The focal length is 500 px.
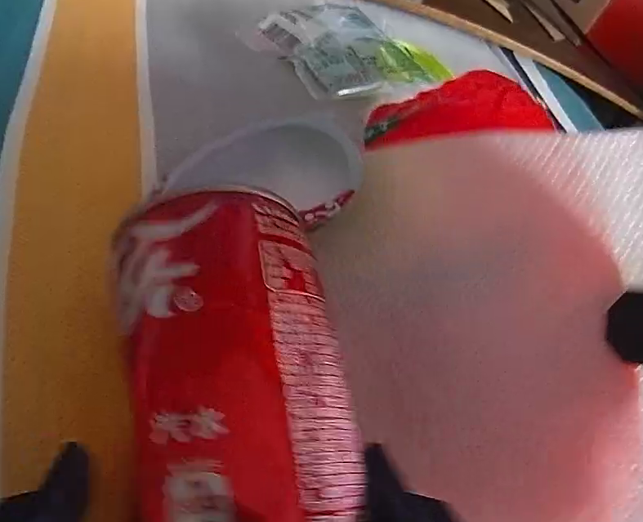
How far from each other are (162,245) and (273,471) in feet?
0.178

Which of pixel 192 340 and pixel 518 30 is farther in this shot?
pixel 518 30

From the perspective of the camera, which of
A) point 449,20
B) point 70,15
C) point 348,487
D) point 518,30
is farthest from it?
point 518,30

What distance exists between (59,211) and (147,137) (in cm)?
5.1

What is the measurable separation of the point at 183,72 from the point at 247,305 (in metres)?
0.166

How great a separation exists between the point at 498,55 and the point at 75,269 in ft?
1.291

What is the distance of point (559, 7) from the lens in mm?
528

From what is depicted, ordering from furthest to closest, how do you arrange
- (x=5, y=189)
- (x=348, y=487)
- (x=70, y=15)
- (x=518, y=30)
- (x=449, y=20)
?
(x=518, y=30)
(x=449, y=20)
(x=70, y=15)
(x=5, y=189)
(x=348, y=487)

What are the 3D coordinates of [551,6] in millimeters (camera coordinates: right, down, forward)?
(306, -327, 536)

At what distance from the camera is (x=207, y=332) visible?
0.095m

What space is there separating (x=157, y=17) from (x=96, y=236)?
15.5 cm

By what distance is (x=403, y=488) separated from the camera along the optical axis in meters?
0.095

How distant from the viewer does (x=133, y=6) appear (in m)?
0.242

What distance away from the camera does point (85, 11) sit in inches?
8.92

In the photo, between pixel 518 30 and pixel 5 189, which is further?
pixel 518 30

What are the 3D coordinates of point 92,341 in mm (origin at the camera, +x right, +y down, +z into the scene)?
(-67, 23, 136)

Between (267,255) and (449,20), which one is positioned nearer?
(267,255)

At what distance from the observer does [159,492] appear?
0.265 feet

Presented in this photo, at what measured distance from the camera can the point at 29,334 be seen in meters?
0.128

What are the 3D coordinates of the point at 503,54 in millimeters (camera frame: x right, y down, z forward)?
(170, -187, 408)

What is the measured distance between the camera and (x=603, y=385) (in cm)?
12.0

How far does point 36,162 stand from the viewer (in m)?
0.162

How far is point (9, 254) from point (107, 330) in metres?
0.043
